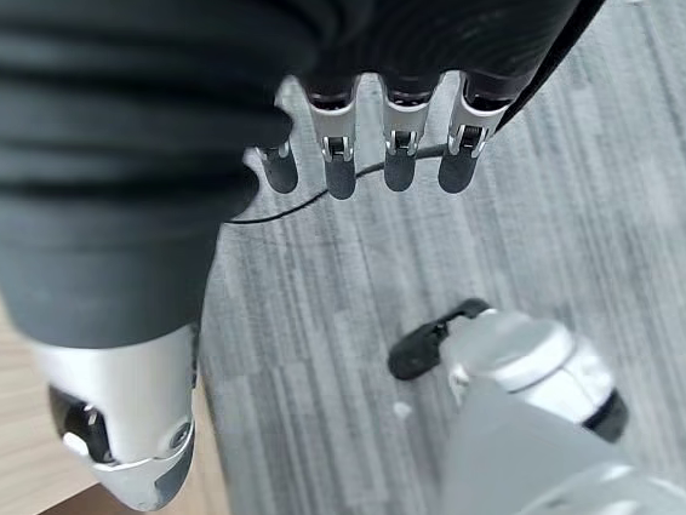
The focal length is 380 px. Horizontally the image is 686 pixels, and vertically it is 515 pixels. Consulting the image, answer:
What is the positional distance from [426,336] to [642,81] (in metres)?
0.459

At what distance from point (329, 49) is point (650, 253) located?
0.629m

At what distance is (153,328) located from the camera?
0.063 m

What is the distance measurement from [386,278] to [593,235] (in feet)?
0.944

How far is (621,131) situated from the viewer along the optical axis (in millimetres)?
557

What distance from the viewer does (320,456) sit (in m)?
0.582

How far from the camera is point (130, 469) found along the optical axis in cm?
8.2

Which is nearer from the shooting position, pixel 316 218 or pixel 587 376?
pixel 587 376

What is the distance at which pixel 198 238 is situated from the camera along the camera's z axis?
2.38 inches

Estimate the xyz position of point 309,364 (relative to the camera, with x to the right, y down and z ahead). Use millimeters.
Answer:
(-53, 170, 596)

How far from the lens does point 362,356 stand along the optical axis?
23.01 inches

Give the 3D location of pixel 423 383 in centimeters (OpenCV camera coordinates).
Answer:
(12.0, 18.8, 56.8)

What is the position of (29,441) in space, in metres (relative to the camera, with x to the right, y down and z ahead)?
(-0.254, 0.149, 0.289)

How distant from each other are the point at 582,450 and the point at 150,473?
18.7 cm

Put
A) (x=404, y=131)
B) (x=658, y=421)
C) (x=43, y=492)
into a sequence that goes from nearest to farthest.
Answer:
(x=404, y=131), (x=43, y=492), (x=658, y=421)

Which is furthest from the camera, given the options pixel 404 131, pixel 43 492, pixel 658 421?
pixel 658 421

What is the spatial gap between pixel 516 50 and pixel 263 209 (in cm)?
56.9

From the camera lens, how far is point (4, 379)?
0.285m

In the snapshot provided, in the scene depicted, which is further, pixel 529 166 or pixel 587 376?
pixel 529 166

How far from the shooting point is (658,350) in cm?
52.9

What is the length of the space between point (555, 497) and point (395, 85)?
6.93 inches

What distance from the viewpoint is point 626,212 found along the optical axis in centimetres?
54.7

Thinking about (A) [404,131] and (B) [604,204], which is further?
(B) [604,204]
